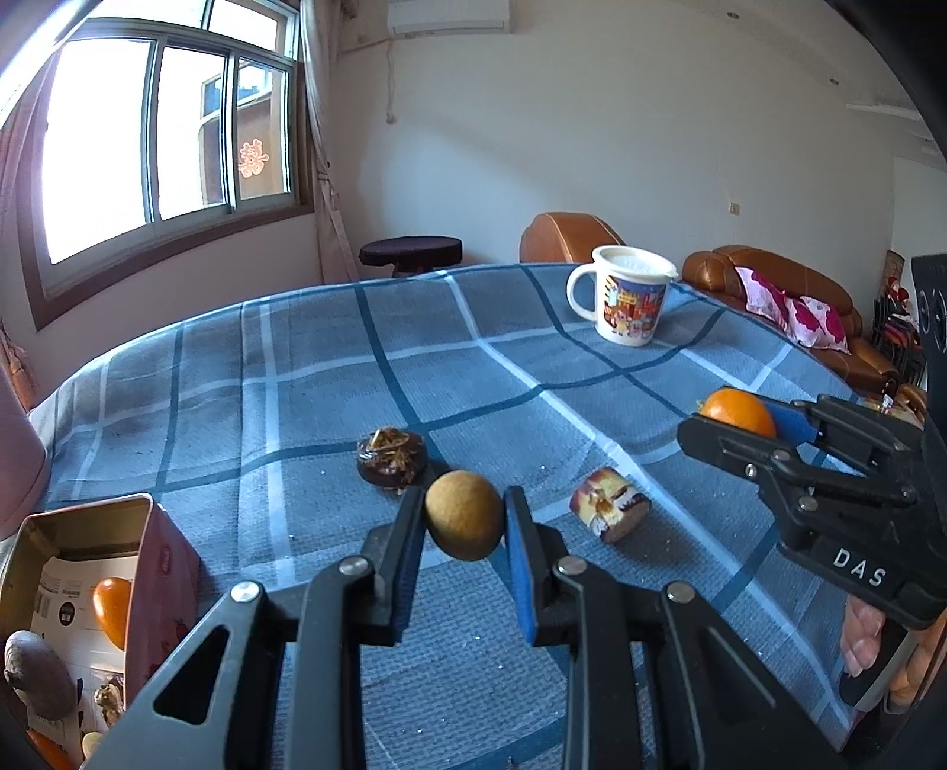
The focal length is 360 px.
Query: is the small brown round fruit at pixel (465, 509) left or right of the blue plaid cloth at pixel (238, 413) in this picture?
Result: right
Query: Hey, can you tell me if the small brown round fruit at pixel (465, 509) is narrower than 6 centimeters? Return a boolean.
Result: true
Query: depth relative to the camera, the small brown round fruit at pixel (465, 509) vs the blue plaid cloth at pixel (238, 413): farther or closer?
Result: closer
